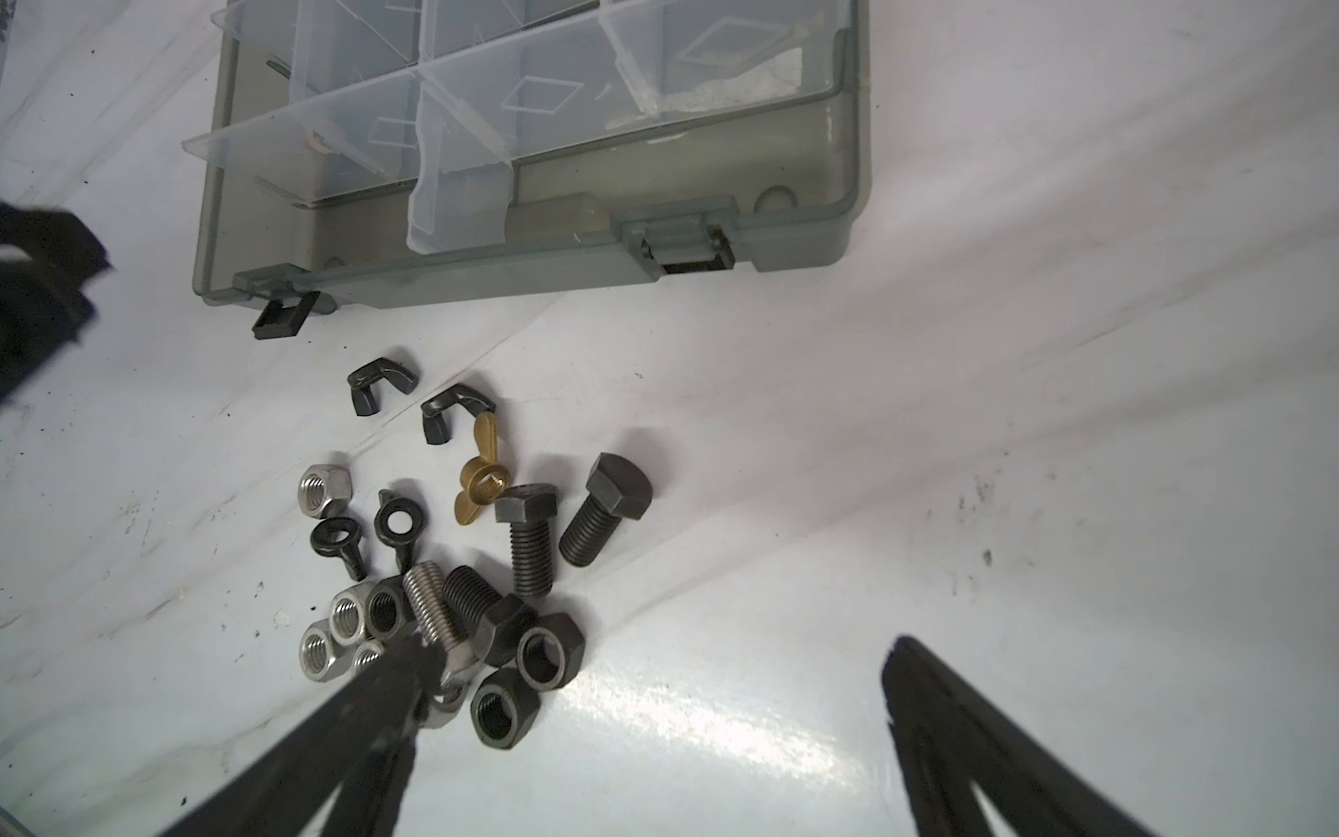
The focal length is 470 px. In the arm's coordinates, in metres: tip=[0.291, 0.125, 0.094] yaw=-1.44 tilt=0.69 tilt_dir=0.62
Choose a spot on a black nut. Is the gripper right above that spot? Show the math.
Black nut: at (551, 649)
Going straight down, the gripper lands at: (729, 573)
Offset right in the picture ≈ -0.074 m
Offset up in the picture ≈ -0.033 m
Picture right, in the arm's axes = (cos(yaw), sin(yaw)) = (cos(-1.44), sin(-1.44)) = (0.130, -0.991)
Picture up, in the arm's axes = (-sin(yaw), cos(yaw)) = (0.991, 0.130)
Move = offset right · picture right + offset up · picture up = -0.074 · (0.130, -0.991) + (-0.033) · (0.991, 0.130) = (-0.042, 0.069) m
Goal = tip + move = (0.291, 0.125) + (-0.042, 0.069) = (0.249, 0.194) m
Distance to move = √((-0.042)² + 0.069²) = 0.081 m
Lined up (within 0.02 m)? 0.081 ≥ 0.02, so no
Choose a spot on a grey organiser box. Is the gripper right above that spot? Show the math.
Grey organiser box: at (708, 213)
Going straight down, the gripper lands at: (729, 573)
Offset right in the picture ≈ 0.007 m (measured parallel to the ground, though from here the point appears left of the landing spot)
Offset up in the picture ≈ 0.105 m
Picture right, in the arm's axes = (cos(yaw), sin(yaw)) = (cos(-1.44), sin(-1.44)) = (0.130, -0.991)
Picture up, in the arm's axes = (-sin(yaw), cos(yaw)) = (0.991, 0.130)
Move = offset right · picture right + offset up · picture up = 0.007 · (0.130, -0.991) + 0.105 · (0.991, 0.130) = (0.105, 0.007) m
Goal = tip + move = (0.291, 0.125) + (0.105, 0.007) = (0.396, 0.132) m
Distance to move = √(0.105² + 0.007²) = 0.105 m
Lined up (within 0.02 m)? 0.105 ≥ 0.02, so no
